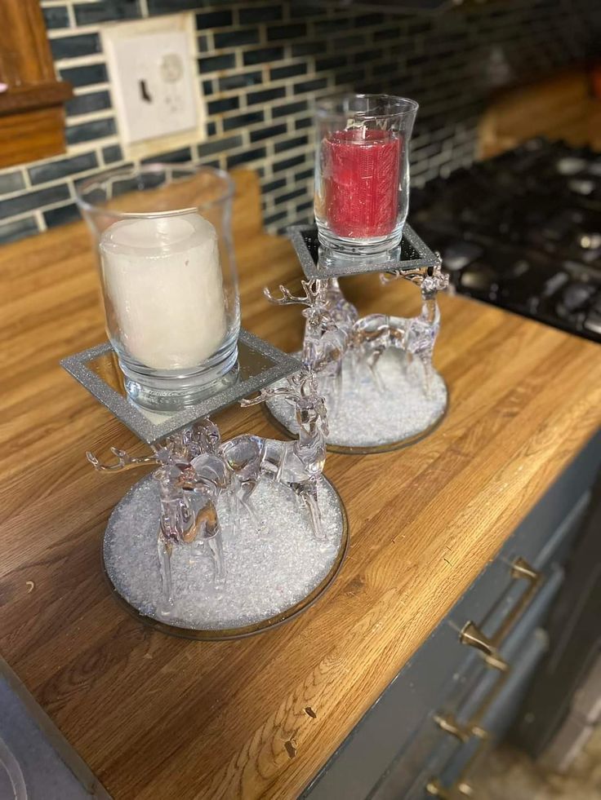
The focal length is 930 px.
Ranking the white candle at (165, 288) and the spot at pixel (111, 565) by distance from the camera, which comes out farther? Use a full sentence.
Of the white candle at (165, 288) and the spot at pixel (111, 565), the more distant from the viewpoint is the spot at pixel (111, 565).
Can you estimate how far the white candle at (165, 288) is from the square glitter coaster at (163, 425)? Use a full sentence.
The estimated distance from the white candle at (165, 288) to the square glitter coaster at (163, 425) is 78 mm.
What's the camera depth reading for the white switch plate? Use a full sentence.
The picture puts the white switch plate at a depth of 928 mm.
